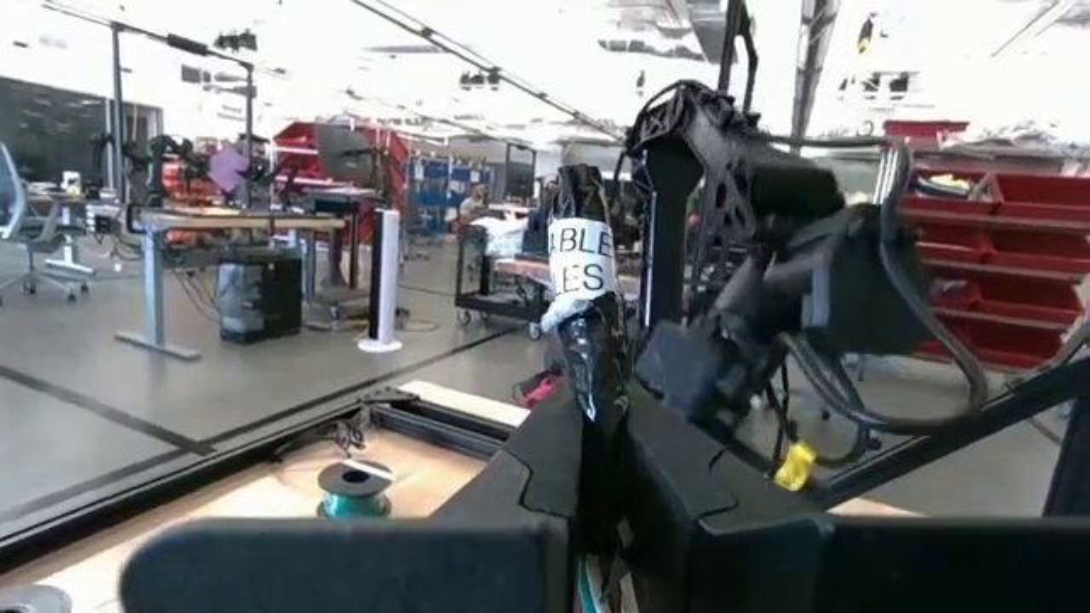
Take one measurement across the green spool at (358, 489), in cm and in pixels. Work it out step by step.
True size ≈ 5.4 cm
Endpoints: (322, 489), (384, 489)
Apparent size = 384 - 322 = 62 px
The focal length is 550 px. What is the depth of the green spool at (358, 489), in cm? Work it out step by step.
Depth = focal length · true size / apparent size = 550 · 5.4 / 62 = 47.9 cm
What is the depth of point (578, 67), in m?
4.680
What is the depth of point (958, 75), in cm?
395.1
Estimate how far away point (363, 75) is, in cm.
466.1
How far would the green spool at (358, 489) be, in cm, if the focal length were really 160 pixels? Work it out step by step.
Depth = focal length · true size / apparent size = 160 · 5.4 / 62 = 13.9 cm
